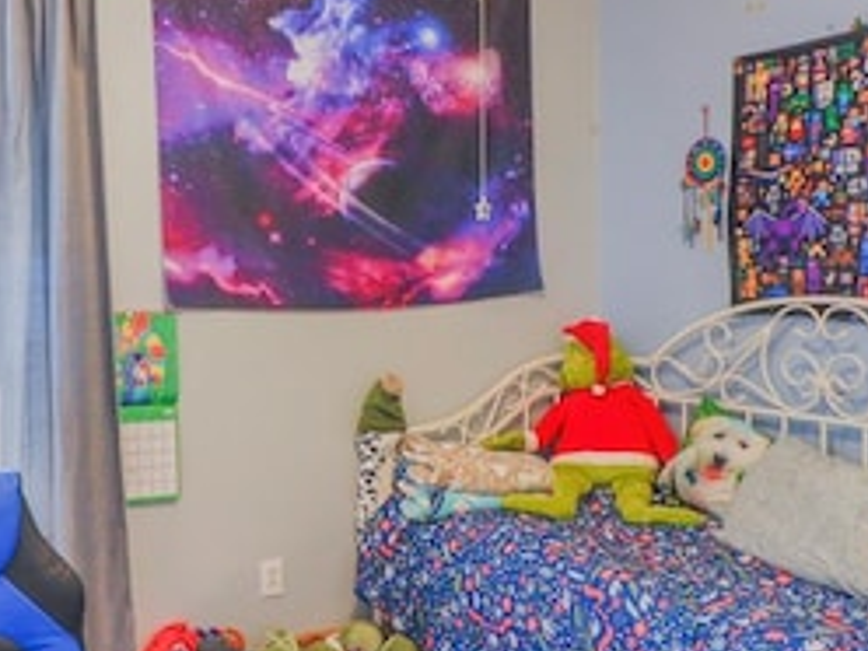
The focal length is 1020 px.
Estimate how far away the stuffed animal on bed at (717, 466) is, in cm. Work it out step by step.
Endpoints: (741, 415), (688, 505)
Physical span ~ 29.9 cm
Apparent span = sqrt((741 - 688)**2 + (505 - 415)**2) = 104 px
Depth = focal length * physical span / apparent span = 1020 * 29.9 / 104 = 293.2 cm
